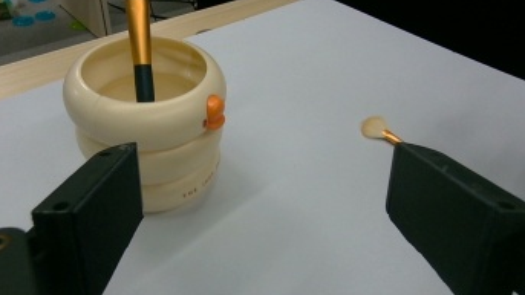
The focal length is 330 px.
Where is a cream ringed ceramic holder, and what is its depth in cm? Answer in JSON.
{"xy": [172, 126], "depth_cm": 19.0}
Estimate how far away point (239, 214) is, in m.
0.257
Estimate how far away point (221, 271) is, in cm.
22.3
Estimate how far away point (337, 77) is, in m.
0.419
